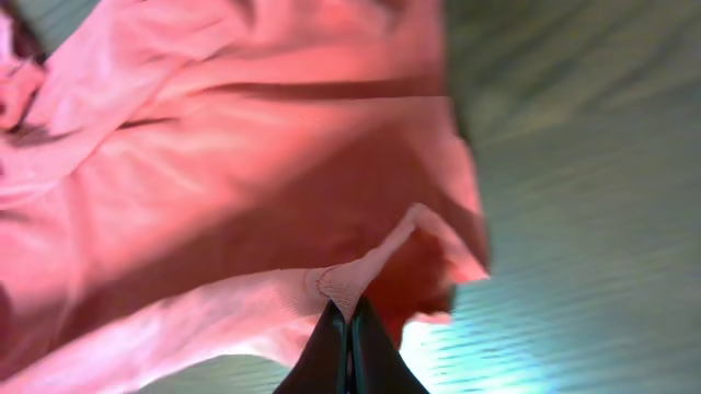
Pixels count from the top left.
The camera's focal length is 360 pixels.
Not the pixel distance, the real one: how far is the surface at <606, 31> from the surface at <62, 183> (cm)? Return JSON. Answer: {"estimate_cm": 39.8}
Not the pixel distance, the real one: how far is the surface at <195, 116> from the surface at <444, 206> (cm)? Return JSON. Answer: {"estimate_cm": 17.9}
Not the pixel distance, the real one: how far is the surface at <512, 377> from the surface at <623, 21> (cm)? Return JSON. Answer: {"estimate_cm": 19.8}
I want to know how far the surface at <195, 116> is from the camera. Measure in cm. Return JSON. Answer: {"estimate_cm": 24.9}
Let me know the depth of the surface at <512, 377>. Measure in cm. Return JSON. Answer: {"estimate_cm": 20.7}
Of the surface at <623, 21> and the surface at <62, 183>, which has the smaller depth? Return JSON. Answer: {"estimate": "surface at <623, 21>"}
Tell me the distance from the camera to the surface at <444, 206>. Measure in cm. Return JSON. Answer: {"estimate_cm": 20.5}
